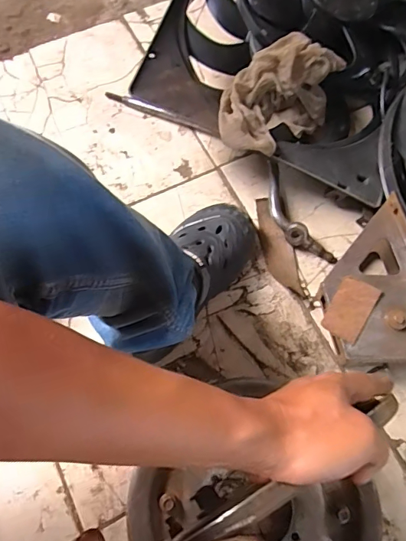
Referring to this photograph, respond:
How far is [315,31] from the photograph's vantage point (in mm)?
701

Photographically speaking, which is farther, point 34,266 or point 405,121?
point 405,121

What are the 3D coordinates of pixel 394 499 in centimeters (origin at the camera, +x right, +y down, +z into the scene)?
(24.6, 29.3, 57.0)

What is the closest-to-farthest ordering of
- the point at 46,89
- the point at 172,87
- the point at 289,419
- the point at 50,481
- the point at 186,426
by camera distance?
the point at 186,426, the point at 289,419, the point at 50,481, the point at 172,87, the point at 46,89

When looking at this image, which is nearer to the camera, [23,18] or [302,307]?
[302,307]

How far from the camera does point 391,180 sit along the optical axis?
2.058 feet

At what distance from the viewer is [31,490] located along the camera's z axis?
0.56 m

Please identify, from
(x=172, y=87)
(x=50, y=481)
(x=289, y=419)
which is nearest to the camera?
(x=289, y=419)

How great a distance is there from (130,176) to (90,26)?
32.9 cm

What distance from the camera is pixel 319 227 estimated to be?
697 millimetres

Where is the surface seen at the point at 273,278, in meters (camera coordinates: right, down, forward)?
(0.107, 0.012, 0.672)

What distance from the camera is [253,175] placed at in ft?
2.39

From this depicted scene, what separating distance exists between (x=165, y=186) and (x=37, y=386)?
555mm

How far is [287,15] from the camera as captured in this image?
2.331 feet

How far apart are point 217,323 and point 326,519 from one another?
0.28 m

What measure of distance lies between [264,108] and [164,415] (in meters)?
0.57

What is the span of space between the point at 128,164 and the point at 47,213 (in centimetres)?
47.2

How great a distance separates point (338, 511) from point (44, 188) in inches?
19.79

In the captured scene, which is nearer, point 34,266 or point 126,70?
point 34,266

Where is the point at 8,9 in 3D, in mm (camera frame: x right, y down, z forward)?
(-358, -482, 800)

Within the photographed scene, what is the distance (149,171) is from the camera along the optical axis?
728 mm

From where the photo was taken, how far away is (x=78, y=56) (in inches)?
31.16

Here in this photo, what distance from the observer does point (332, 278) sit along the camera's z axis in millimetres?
606
